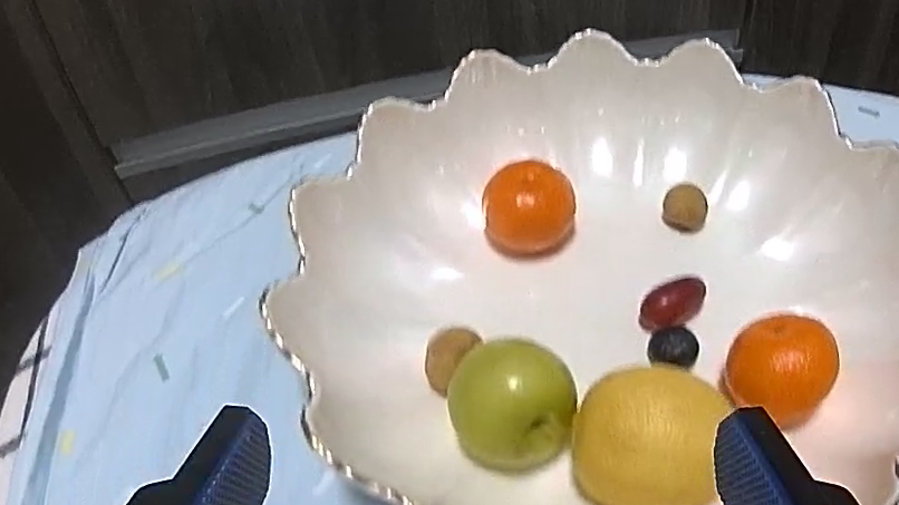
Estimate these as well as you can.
the green apple real width: 46 millimetres
the cloth-covered table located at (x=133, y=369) vs the green apple closest: the green apple
the blueberry vs the yellow pear nearer: the yellow pear
the white scalloped bowl located at (x=869, y=246) / the green apple located at (x=512, y=405) distance: 179 millimetres
